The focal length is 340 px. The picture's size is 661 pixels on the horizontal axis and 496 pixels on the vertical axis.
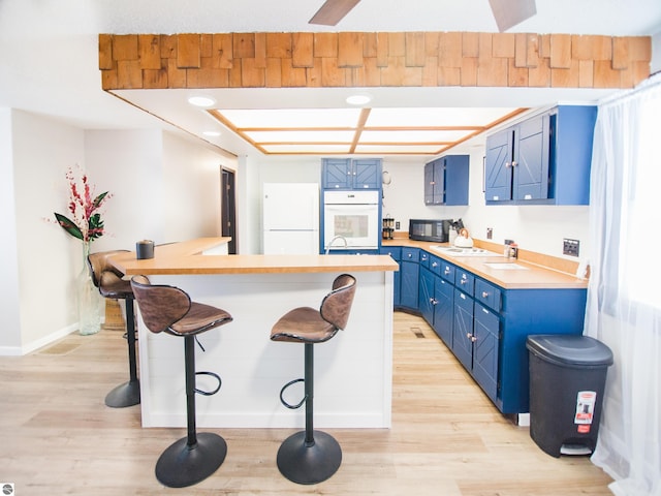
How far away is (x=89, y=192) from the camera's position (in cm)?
382

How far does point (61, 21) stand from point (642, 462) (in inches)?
146

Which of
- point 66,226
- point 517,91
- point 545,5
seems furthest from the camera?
point 66,226

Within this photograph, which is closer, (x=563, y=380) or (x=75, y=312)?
(x=563, y=380)

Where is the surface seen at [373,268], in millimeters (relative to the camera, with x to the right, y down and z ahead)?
(255, 120, 2043)

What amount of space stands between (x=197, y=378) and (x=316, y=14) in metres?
2.17

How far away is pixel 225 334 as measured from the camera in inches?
87.6

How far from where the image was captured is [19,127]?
10.5 feet

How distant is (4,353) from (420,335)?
4.21 meters

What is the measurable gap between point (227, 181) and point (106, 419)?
14.2ft

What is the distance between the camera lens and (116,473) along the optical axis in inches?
72.7

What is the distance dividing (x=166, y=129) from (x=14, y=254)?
191 centimetres

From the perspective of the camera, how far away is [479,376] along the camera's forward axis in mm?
2672

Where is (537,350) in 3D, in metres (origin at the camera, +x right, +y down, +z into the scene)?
(1.23, 0.61, 2.04)

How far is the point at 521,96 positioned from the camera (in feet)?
7.14

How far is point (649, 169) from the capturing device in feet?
5.98

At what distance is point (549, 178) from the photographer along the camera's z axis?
2.32m

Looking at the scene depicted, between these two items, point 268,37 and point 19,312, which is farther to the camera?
point 19,312

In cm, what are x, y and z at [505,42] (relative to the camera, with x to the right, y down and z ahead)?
(101, -119, 199)

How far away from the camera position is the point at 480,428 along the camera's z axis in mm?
2240

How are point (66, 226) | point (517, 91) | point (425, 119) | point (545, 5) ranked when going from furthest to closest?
point (66, 226) > point (425, 119) > point (517, 91) > point (545, 5)

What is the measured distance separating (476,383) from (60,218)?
4.32 metres

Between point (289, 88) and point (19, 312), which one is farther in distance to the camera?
point (19, 312)
